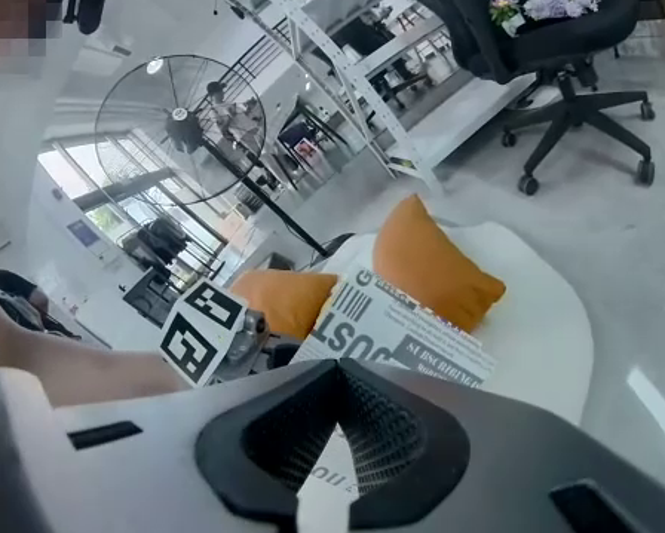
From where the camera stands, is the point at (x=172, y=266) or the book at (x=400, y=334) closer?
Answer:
book at (x=400, y=334)
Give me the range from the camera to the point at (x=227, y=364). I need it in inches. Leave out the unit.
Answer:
7.5
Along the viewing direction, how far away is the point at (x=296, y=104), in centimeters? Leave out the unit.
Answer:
184.6
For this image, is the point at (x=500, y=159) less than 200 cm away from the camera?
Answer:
yes
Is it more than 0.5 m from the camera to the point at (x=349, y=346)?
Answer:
no
